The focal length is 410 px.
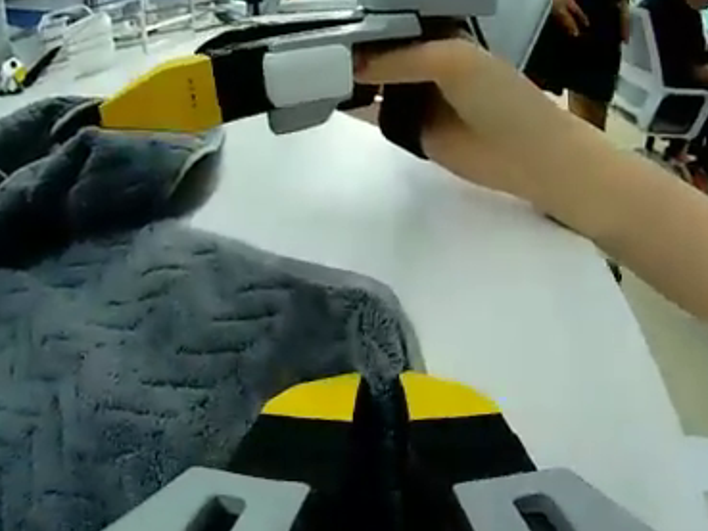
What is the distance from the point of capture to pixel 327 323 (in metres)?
0.137

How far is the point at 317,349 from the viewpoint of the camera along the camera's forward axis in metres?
0.129

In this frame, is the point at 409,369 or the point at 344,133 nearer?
the point at 409,369

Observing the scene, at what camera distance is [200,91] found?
5.54 inches

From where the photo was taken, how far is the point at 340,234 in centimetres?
20.4

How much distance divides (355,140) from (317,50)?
14.9 cm

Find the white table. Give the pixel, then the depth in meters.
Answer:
(388, 215), 0.216 meters

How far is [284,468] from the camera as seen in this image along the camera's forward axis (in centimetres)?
7.4

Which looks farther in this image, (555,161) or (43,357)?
(555,161)

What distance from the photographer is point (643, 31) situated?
43.24 inches

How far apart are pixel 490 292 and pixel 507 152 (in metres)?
0.070

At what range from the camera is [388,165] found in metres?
0.262

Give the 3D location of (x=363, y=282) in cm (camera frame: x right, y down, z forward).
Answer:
(0.4, 0.7, 15.3)

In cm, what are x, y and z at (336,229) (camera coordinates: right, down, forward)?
(-0.9, -1.9, 20.8)

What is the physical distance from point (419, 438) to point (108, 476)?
8.9cm

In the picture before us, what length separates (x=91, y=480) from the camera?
8.9 cm

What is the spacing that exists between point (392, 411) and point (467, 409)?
0.024 meters

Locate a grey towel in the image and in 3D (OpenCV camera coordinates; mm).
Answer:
(43, 332), at (-127, 34, 130)

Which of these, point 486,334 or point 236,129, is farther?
point 236,129
